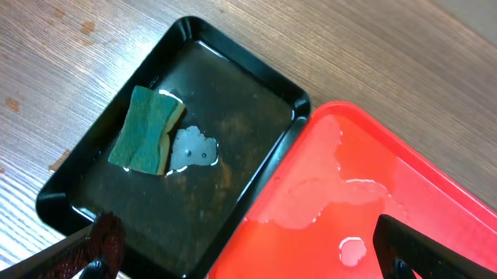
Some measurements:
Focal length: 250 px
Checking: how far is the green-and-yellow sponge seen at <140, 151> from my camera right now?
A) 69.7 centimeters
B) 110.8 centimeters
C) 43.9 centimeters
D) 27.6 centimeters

D

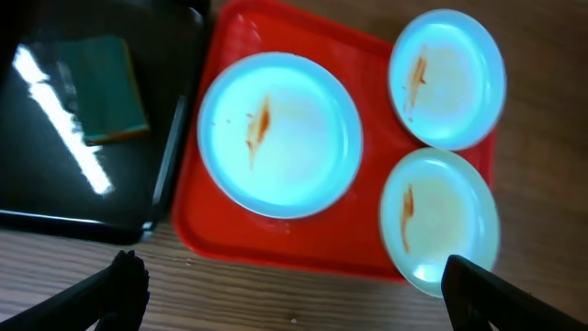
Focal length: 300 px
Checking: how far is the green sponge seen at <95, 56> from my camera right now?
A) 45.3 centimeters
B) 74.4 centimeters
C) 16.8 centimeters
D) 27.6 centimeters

D

